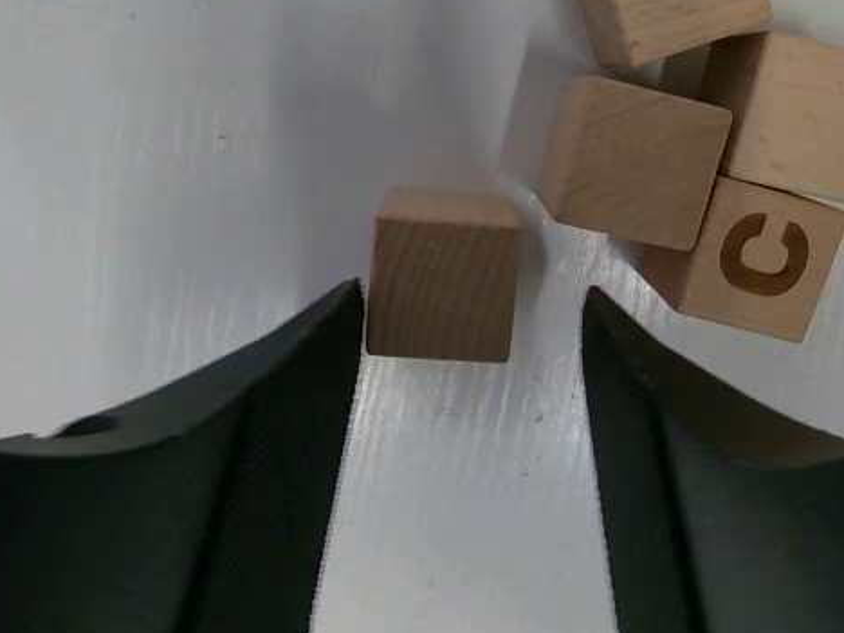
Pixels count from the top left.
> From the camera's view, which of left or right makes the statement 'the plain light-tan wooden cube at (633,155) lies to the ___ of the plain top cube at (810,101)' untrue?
Right.
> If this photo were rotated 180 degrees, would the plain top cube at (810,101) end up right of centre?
No.
